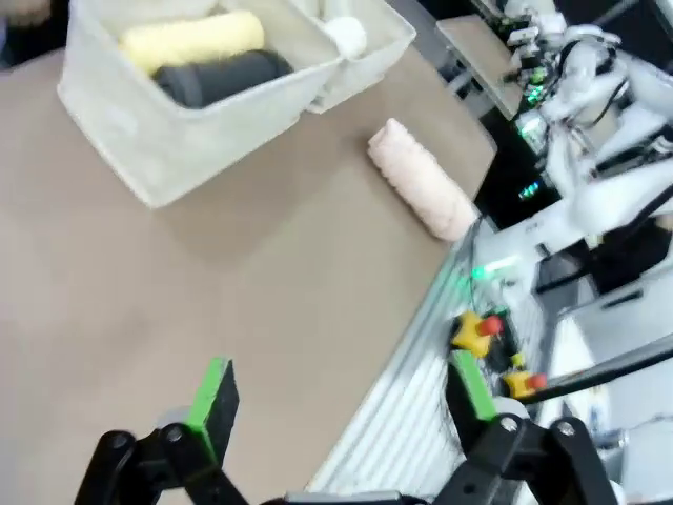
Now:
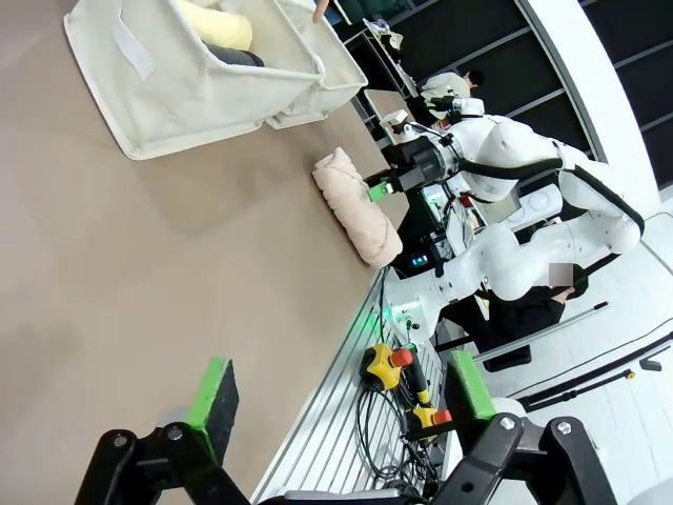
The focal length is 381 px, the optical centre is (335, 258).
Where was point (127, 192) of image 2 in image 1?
[153, 243]
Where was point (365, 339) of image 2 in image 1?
[454, 305]
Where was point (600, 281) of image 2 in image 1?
out of view
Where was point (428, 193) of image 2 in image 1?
[521, 125]
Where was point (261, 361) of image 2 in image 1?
[308, 377]
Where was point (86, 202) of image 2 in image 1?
[114, 267]
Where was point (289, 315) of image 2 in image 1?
[341, 321]
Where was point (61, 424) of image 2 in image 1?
hidden
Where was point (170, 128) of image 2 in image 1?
[178, 173]
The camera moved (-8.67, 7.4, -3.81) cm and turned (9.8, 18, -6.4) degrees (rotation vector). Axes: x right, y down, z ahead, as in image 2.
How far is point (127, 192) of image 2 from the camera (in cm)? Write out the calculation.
Same point in image 1: (153, 243)
Lens distortion: too large to triangulate
Depth by eye ≈ 31.2 cm
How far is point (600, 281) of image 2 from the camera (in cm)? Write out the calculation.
Same point in image 1: out of view, so can't triangulate
Depth by eye ≈ 304.3 cm
